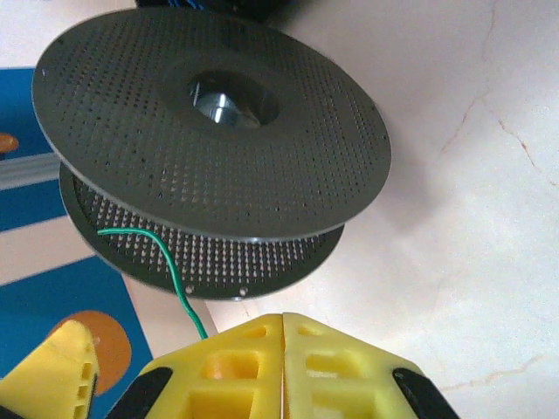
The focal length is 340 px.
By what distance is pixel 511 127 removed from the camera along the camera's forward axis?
17.7 centimetres

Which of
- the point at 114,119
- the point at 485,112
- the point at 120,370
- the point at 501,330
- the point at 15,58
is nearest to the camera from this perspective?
the point at 114,119

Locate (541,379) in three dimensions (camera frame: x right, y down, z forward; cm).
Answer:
(15.5, 10.0, 20.1)

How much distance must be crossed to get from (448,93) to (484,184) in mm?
57

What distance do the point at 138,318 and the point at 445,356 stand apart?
64.5 centimetres

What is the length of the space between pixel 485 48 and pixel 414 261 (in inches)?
5.66

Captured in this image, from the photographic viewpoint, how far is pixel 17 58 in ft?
1.801

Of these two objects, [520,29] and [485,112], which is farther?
[485,112]

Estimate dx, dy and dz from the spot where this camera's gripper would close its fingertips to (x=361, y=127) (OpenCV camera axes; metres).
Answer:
(0.051, -0.085, 0.121)

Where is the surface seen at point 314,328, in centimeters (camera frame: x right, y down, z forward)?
(0.9, 2.8, 8.2)

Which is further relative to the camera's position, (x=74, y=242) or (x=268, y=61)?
(x=74, y=242)

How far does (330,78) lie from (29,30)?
21.07 inches

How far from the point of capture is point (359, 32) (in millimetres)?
236

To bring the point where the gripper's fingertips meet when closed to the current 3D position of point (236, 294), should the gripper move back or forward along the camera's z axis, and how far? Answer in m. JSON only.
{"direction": "forward", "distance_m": 0.133}

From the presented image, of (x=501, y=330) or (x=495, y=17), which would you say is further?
(x=501, y=330)

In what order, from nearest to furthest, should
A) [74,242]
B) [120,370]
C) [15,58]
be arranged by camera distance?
[15,58], [120,370], [74,242]

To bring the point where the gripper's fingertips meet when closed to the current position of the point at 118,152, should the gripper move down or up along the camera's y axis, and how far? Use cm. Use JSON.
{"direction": "up", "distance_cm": 5.9}

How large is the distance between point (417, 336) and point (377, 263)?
0.210 feet

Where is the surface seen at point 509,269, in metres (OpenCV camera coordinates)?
(0.135, 0.035, 0.198)

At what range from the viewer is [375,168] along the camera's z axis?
195 millimetres

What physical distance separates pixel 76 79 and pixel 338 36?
0.179 m

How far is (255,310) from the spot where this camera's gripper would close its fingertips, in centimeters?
44.6

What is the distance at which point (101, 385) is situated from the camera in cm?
65.0

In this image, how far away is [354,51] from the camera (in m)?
0.244

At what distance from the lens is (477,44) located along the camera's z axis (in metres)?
0.179

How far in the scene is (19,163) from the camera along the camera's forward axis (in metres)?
0.742

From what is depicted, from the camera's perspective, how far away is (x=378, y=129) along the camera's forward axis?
0.217 meters
